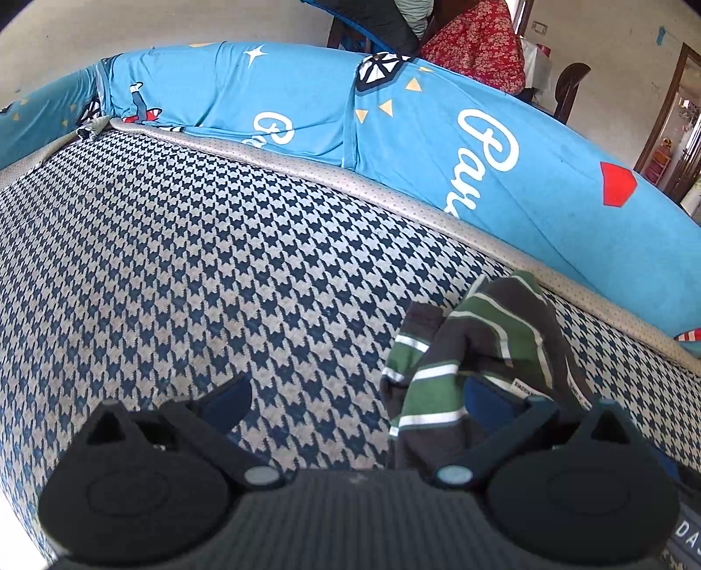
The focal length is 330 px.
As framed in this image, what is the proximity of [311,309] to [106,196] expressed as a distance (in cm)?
36.1

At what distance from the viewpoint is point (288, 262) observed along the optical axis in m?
0.306

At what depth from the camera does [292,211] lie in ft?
1.162

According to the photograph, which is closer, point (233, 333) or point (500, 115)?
point (233, 333)

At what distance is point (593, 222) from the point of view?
0.313 metres

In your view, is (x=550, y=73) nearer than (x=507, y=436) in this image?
No

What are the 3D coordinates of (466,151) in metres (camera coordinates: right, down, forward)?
(0.128, -0.178, 0.341)

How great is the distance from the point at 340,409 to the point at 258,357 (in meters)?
0.076

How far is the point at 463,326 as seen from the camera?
22.6cm

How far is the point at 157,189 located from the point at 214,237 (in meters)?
0.152

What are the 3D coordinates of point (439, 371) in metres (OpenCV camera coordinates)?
(0.054, 0.045, 0.208)

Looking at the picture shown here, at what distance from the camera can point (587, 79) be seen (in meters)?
2.142

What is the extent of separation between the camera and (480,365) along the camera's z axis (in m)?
0.238

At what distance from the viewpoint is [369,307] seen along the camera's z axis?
286mm

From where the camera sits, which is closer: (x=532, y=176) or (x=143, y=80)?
(x=532, y=176)

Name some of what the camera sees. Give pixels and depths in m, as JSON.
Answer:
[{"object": "long blue cushion", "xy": [438, 132], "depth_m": 0.341}]

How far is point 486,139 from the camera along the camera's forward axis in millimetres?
325

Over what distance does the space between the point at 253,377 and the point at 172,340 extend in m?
0.081
